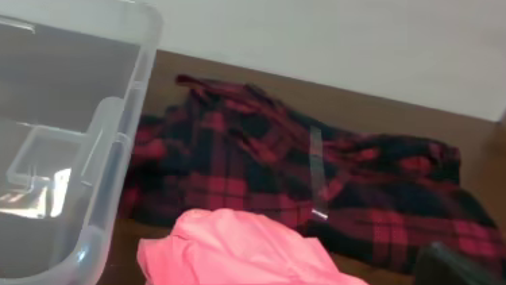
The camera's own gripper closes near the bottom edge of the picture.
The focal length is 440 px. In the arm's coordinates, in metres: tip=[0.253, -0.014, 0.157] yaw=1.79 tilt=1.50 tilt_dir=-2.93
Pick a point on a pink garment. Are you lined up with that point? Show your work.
Pink garment: at (254, 280)
Going straight down, the gripper lands: below the image
Offset right in the image ≈ 0.059 m
Offset up in the image ≈ 0.116 m
Image right, in the arm's axes = (cos(yaw), sin(yaw)) = (cos(1.79), sin(1.79)) = (-0.217, 0.976)
Image up, in the arm's axes = (-sin(yaw), cos(yaw)) = (-0.976, -0.217)
Move = offset right × image right + offset up × image up = 0.059 × (-0.217, 0.976) + 0.116 × (-0.976, -0.217) = (-0.126, 0.032) m
Goal = tip + move = (0.253, -0.014) + (-0.126, 0.032) = (0.127, 0.018) m
Length of the move = √((-0.126)² + 0.032²) = 0.130 m
Lined up (within 0.02 m)? 0.130 ≥ 0.02, so no
